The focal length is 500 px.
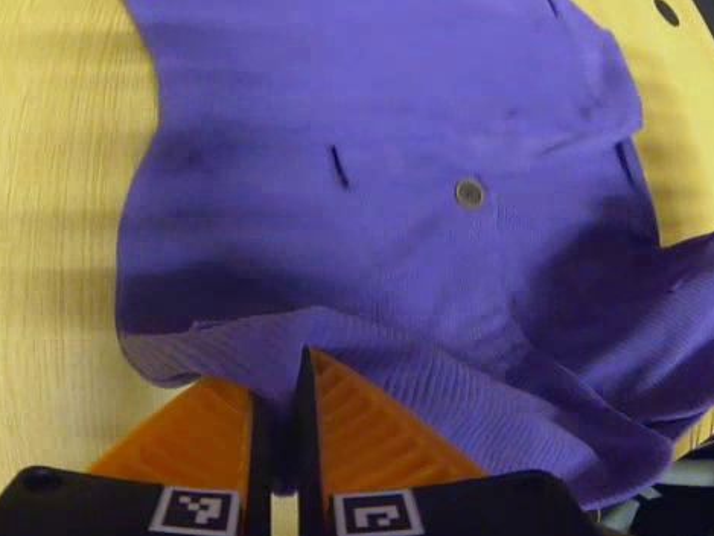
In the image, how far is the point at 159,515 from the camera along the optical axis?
0.227ft

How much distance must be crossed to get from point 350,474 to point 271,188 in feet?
0.777

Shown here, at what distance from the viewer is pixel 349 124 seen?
12.70 inches

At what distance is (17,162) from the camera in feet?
0.820

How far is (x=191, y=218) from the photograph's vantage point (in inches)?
11.10

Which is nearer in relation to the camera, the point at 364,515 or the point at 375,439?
the point at 364,515

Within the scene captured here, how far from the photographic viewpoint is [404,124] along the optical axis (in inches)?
13.18

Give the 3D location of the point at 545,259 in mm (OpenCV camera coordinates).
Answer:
(144, -1, 355)

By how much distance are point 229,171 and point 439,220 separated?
0.483ft

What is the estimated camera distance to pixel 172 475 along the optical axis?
8.7cm

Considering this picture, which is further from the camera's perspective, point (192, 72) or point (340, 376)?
point (192, 72)

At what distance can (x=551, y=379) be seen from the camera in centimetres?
29.7

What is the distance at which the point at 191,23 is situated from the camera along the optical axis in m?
0.297

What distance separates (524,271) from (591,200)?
0.107m

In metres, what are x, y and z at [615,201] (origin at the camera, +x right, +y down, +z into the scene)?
(0.233, -0.053, 0.391)

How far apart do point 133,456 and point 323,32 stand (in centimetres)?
34.7

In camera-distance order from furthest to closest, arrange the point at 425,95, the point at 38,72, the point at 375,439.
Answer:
the point at 425,95, the point at 38,72, the point at 375,439

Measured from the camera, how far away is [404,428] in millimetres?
114

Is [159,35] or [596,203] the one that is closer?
[159,35]

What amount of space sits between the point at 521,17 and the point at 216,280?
0.396 metres

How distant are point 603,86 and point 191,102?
389 mm

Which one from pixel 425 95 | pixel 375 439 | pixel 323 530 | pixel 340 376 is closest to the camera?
pixel 323 530

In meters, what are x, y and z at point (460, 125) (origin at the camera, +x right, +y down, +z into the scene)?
(0.081, -0.118, 0.349)
